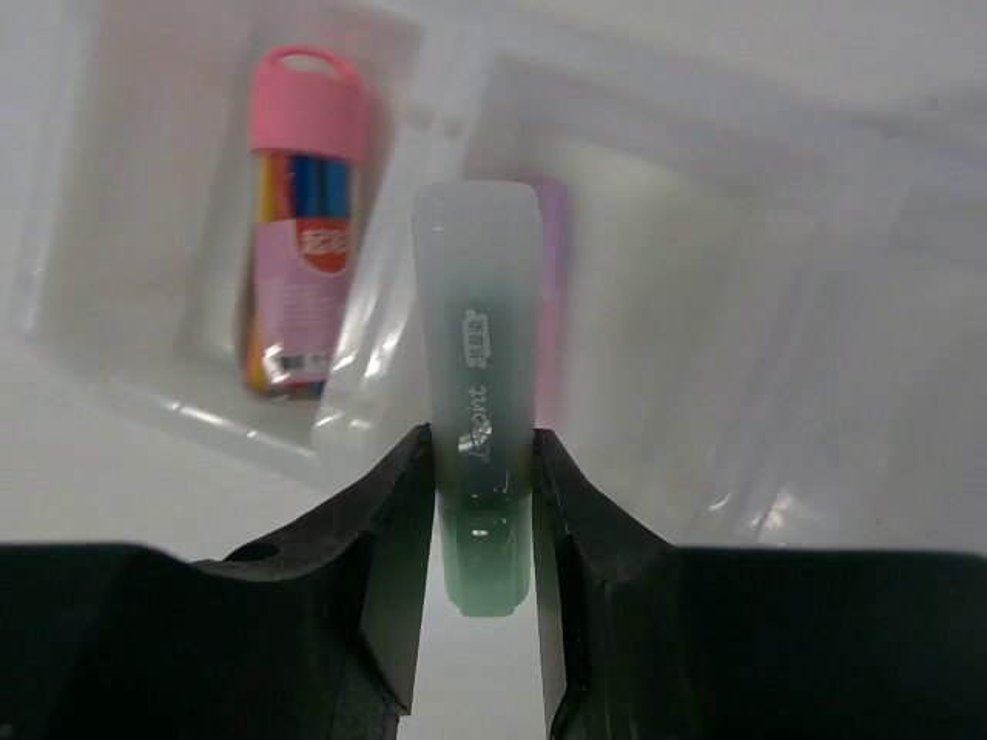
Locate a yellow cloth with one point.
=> I'd need a view that shows the yellow cloth, and this one doesn't.
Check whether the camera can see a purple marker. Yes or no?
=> yes
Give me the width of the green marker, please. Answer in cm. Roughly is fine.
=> 2 cm
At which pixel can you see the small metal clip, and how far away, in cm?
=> I don't see a small metal clip.
